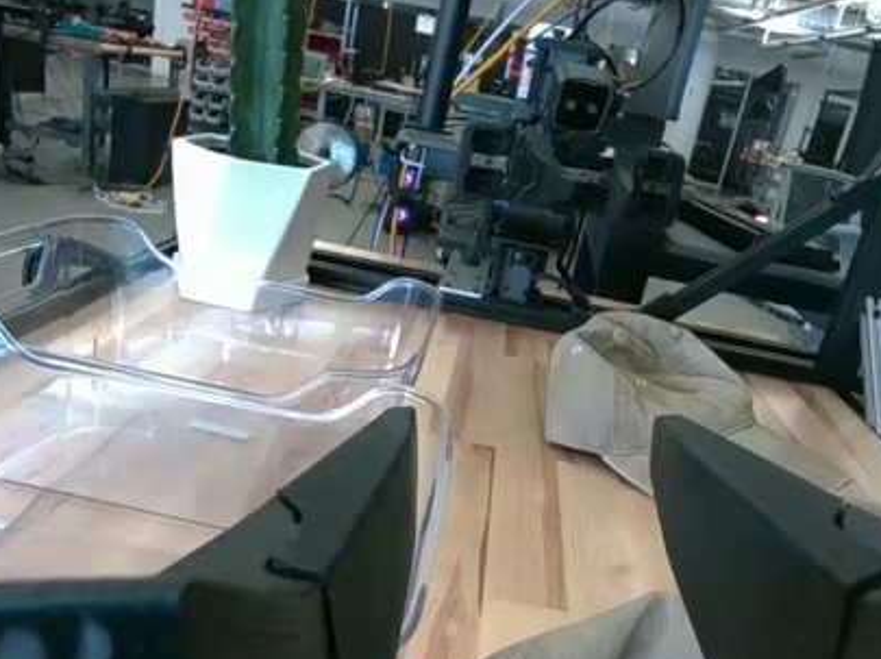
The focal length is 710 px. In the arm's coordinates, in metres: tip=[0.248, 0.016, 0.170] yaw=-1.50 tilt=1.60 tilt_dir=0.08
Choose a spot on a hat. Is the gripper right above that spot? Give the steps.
Hat: at (601, 392)
Spot straight below the gripper: below the picture
Offset right in the picture ≈ 0.078 m
Offset up in the picture ≈ 0.271 m
Picture right, in the arm's axes = (cos(yaw), sin(yaw)) = (cos(-1.50), sin(-1.50)) = (0.071, -0.997)
Picture up, in the arm's axes = (-sin(yaw), cos(yaw)) = (0.997, 0.071)
Move = offset right × picture right + offset up × picture up = 0.078 × (0.071, -0.997) + 0.271 × (0.997, 0.071) = (0.276, -0.059) m
New position = tip + move = (0.248, 0.016) + (0.276, -0.059) = (0.524, -0.043) m
Distance to move = √(0.276² + (-0.059)²) = 0.282 m
Lined up (within 0.02 m)? 0.282 ≥ 0.02, so no
